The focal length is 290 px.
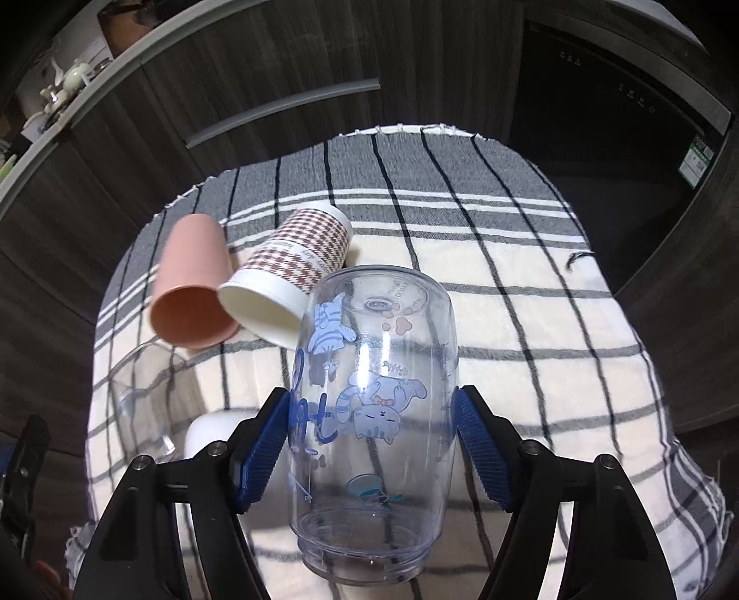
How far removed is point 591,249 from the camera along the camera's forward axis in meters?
0.207

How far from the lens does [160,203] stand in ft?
2.444

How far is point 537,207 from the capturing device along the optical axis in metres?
0.234

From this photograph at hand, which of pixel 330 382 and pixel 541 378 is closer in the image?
pixel 330 382

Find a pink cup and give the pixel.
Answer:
(194, 286)

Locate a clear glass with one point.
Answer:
(138, 396)

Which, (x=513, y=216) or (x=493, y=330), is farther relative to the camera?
(x=513, y=216)

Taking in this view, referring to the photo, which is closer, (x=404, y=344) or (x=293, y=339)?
(x=404, y=344)

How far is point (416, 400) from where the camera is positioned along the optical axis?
8.8 centimetres

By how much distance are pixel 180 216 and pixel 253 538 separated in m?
0.379

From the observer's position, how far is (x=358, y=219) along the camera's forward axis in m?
0.249

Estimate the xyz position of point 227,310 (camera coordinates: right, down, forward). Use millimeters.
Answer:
(-100, -5, 177)

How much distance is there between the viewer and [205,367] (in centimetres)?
20.4

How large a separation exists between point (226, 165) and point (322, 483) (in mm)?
937

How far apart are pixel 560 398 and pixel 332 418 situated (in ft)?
0.532

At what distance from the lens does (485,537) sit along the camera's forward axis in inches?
5.02

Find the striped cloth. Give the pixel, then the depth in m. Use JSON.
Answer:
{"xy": [530, 300], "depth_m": 0.194}

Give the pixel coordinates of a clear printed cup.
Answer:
(374, 369)

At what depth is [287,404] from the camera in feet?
0.333

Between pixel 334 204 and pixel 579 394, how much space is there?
0.268 m

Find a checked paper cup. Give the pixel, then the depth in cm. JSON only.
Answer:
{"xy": [295, 263], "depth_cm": 16.1}

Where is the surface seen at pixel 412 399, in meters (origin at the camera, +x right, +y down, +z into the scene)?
(0.012, 0.026, 0.088)
